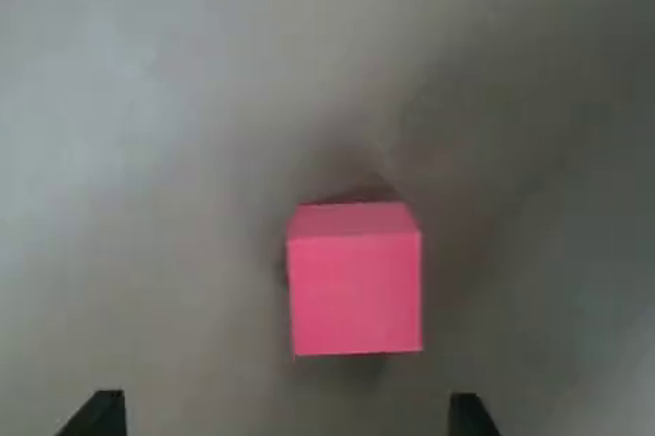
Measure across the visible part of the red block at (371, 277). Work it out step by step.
True size ≈ 5.7 cm
Edge pixels: (289, 280), (421, 276)
Size in the image = √((421 - 289)² + (280 - 276)²) = 132 px
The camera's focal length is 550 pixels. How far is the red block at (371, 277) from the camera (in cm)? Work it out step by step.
Distance = focal length · true size / size in the image = 550 · 5.7 / 132 = 23.8 cm
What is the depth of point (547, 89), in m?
0.281
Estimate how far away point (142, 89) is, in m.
0.285
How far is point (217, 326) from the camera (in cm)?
32.1
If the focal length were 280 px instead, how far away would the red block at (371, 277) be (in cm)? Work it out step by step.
Distance = focal length · true size / size in the image = 280 · 5.7 / 132 = 12.1 cm
